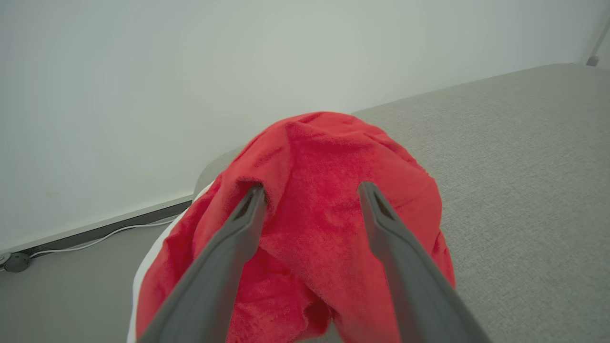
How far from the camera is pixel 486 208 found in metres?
0.21

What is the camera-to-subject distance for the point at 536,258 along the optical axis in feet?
0.57

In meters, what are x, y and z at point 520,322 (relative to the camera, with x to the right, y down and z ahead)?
(0.146, 0.101, 0.151)

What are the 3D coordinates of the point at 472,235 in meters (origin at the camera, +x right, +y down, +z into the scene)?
(0.141, 0.053, 0.194)

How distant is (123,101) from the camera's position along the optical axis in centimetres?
45.2

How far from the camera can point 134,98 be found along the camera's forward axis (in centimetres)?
45.5

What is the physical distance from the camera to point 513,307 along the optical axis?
0.16 meters

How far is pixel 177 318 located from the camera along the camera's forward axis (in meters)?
0.06

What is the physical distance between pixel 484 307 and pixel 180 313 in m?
0.20

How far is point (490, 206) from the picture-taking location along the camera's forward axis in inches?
8.31

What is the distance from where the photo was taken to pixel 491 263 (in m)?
0.18

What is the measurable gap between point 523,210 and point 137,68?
1.968ft

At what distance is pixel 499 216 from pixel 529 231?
0.076 feet

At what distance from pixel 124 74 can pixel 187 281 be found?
0.52m

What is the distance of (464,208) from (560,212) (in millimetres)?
83

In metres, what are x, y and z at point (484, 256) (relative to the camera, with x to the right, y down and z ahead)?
(0.142, 0.066, 0.181)

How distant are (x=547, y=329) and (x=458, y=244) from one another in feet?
0.24

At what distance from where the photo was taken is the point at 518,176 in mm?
233
